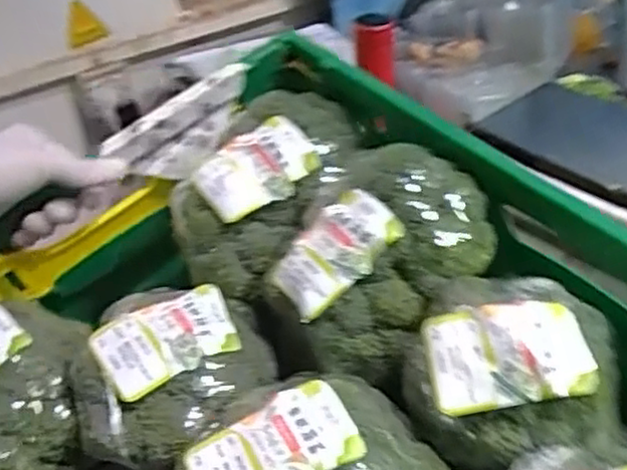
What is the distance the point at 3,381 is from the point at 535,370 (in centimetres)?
28.1

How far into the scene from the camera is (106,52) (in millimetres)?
1242

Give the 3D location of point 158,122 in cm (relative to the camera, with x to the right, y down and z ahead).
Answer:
(-10.7, -7.8, 51.2)

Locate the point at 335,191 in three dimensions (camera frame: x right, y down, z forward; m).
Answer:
(0.014, -0.027, 0.454)

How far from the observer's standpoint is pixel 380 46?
3.598 ft

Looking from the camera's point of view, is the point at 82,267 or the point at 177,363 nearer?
the point at 177,363

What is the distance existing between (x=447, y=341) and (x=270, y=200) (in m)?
0.173

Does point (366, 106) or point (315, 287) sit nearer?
point (315, 287)

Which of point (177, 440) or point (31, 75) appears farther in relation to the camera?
point (31, 75)

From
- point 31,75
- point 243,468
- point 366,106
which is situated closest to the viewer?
point 243,468

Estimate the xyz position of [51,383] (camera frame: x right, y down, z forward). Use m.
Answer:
(-0.149, 0.085, 0.410)

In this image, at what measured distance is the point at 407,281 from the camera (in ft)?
1.332

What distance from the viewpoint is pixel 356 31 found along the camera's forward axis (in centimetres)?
107.8

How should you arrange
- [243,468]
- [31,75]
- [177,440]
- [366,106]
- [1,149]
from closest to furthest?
1. [243,468]
2. [177,440]
3. [1,149]
4. [366,106]
5. [31,75]

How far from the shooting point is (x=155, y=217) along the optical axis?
55.5 centimetres

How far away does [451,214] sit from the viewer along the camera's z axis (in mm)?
417

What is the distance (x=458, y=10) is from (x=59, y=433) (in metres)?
1.140

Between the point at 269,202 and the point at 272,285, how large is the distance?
6.8 cm

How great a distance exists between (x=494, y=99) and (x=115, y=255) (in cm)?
78.1

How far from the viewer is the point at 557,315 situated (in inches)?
13.81

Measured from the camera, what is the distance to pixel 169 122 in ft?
1.693

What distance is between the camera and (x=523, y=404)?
1.098ft

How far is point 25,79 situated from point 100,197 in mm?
790
